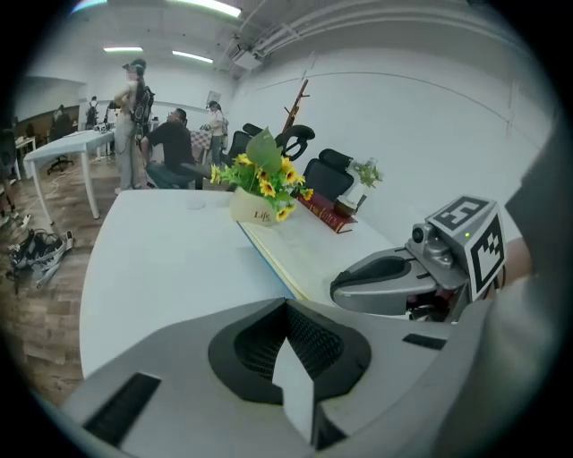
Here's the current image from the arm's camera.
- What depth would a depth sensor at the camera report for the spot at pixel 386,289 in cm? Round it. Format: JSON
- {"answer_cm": 10}
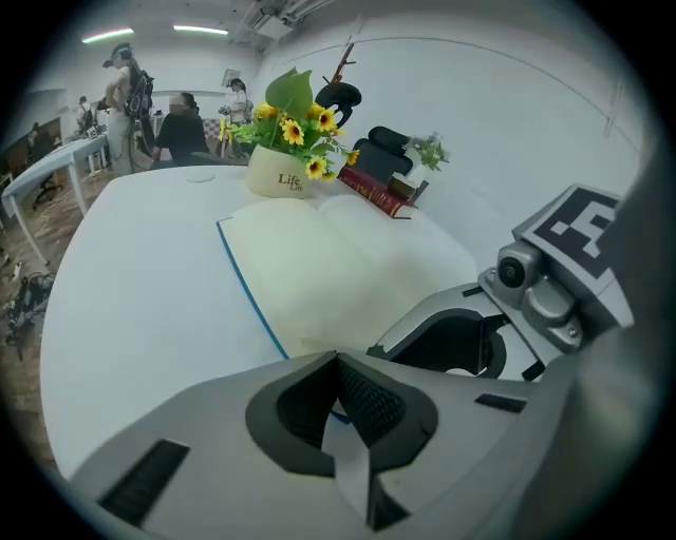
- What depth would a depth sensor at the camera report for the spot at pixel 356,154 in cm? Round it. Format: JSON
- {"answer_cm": 26}
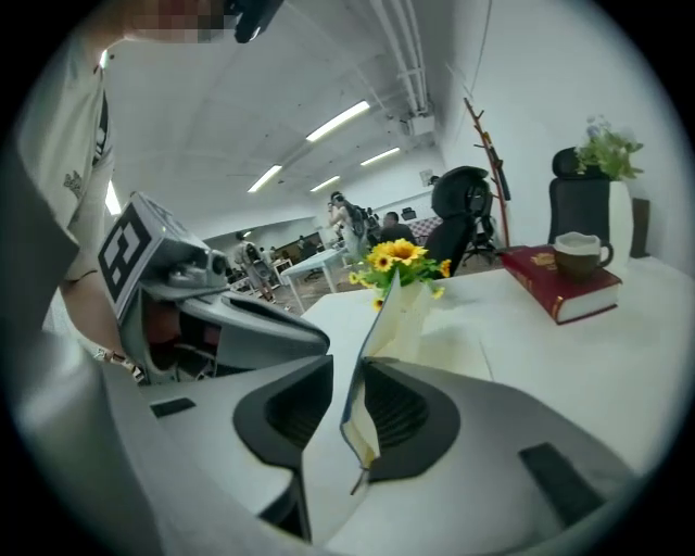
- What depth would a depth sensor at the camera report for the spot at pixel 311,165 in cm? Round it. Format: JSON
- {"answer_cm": 419}
